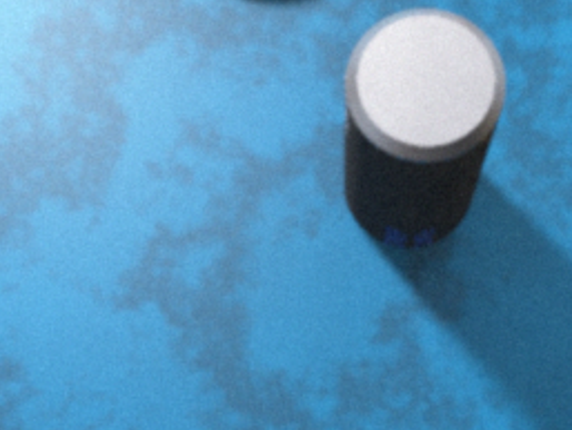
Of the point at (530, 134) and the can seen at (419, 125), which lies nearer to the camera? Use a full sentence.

Depth-wise, of the point at (530, 134) and the can seen at (419, 125), the nearer is the can seen at (419, 125).

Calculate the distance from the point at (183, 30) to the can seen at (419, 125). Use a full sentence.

The 3D distance between the point at (183, 30) and the can seen at (419, 125) comes to 0.183 meters.

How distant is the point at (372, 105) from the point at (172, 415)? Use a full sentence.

The segment joining the point at (172, 415) and the point at (372, 105) has a length of 0.176 meters.

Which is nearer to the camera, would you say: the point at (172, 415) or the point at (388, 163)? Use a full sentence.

In this photo, of the point at (172, 415) and the point at (388, 163), the one closer to the camera is the point at (388, 163).

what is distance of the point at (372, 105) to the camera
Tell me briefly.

The depth of the point at (372, 105) is 0.511 meters.

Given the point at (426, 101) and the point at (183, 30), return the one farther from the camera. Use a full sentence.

Between the point at (183, 30) and the point at (426, 101), the one that lies farther from the camera is the point at (183, 30).

